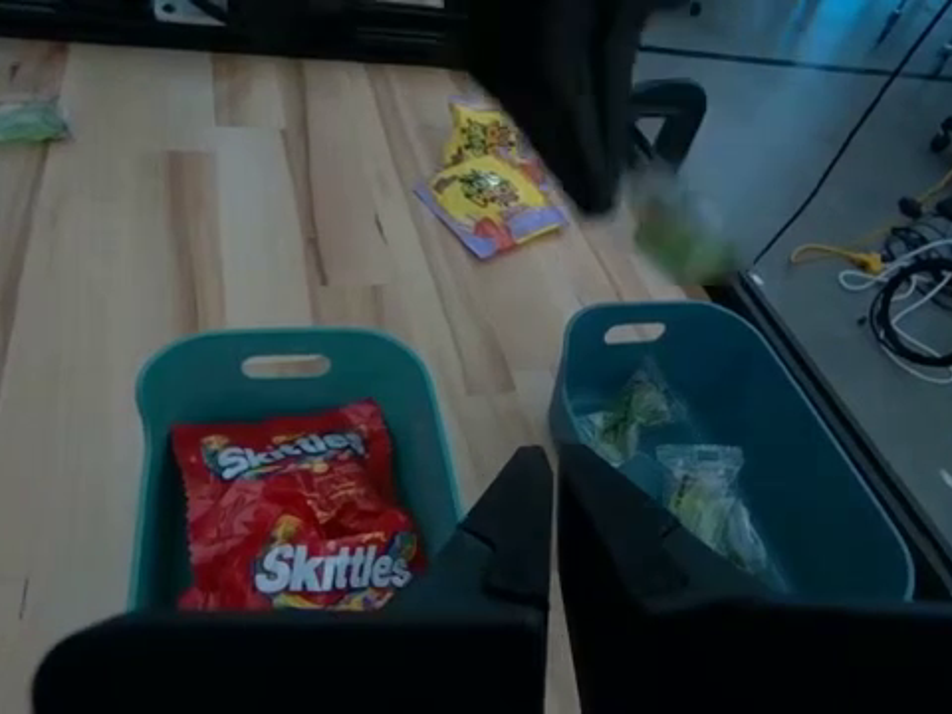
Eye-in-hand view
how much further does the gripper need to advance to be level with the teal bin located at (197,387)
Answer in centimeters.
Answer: Something like 13.0 cm.
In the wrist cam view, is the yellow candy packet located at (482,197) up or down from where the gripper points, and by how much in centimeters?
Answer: A correction of 0.7 cm up.
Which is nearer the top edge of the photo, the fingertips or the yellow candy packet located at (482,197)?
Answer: The yellow candy packet located at (482,197) is nearer the top of the photo than the fingertips.
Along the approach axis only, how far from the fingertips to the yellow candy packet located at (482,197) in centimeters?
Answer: Close to 33.7 cm.
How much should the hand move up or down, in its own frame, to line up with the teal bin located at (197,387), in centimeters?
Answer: It's 4.0 cm down in the gripper's frame.
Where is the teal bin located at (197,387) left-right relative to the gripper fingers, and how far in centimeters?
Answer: From here, 11.7 cm left.
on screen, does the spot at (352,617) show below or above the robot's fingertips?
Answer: In the picture, the spot at (352,617) is below the robot's fingertips.
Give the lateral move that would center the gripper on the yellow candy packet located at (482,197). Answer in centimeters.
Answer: Approximately 0.6 cm left.
